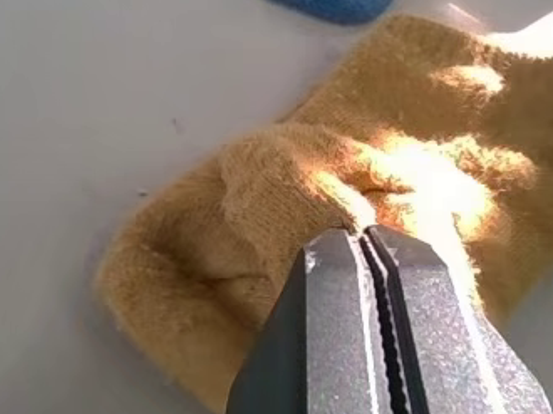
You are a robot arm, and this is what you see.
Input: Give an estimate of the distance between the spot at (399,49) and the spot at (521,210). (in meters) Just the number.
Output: 0.062
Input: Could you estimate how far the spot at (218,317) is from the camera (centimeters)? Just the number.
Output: 13.6
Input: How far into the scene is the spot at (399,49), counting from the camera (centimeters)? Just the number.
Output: 20.6
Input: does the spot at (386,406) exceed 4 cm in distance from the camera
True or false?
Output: True.
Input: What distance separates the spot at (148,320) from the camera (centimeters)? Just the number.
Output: 13.8
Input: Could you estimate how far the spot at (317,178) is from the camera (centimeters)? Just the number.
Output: 11.6
